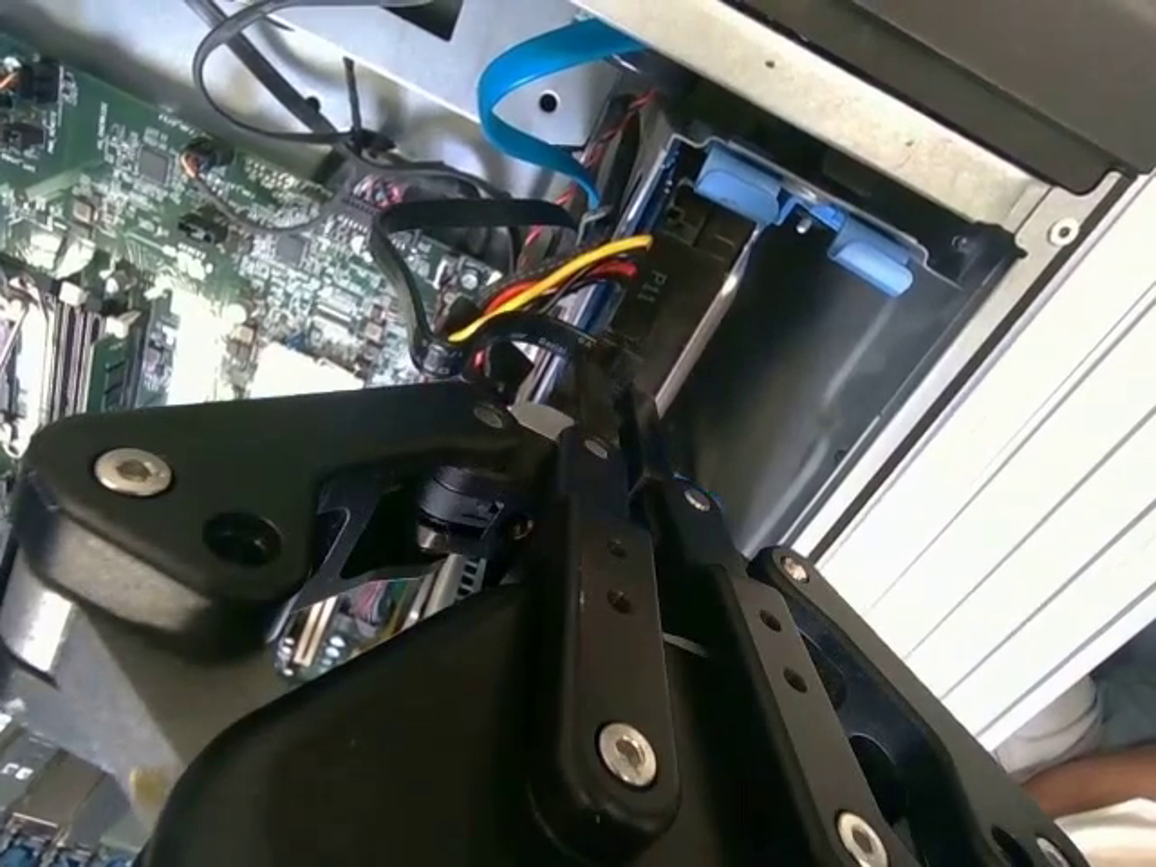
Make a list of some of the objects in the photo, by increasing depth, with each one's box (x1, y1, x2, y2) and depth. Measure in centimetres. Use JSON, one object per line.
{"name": "blue flat cable", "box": [479, 20, 645, 208], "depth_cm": 12.9}
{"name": "blue plastic latch", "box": [695, 144, 782, 226], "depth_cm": 13.8}
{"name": "blue plastic latch", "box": [827, 217, 914, 298], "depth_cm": 14.2}
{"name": "yellow wire", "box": [450, 235, 654, 343], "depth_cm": 15.1}
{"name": "black cable", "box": [186, 0, 506, 199], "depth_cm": 18.5}
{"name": "black cable", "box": [182, 152, 359, 235], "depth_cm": 28.6}
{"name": "green circuit board", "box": [0, 36, 499, 421], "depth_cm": 29.1}

